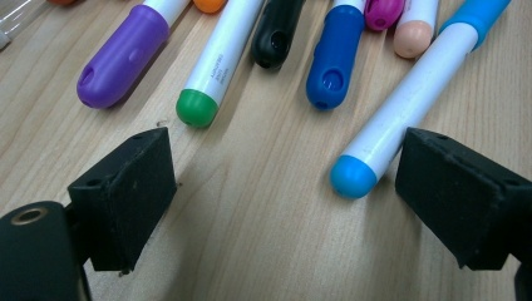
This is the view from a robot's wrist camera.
Based on the image, is the green cap located at (x=196, y=107) more than 3 centimetres across? Return a boolean.
False

Seen from the wrist camera, is moving the green cap located at (x=196, y=107) toward the purple cap located at (x=113, y=69) a move to the right or to the left?
Left.

